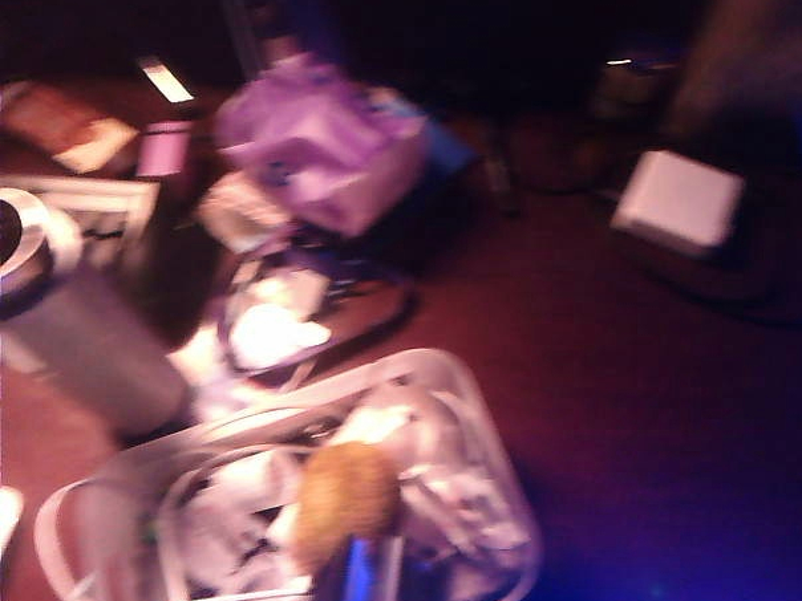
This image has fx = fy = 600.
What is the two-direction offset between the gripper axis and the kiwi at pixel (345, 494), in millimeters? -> left by 36 millimeters, then down by 145 millimeters
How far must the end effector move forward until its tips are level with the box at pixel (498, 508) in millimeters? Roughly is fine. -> 162 millimeters
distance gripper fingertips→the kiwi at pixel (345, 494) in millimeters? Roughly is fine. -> 211 millimeters
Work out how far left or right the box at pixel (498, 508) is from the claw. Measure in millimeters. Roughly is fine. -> right by 41 millimeters
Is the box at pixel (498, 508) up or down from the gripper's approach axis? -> down
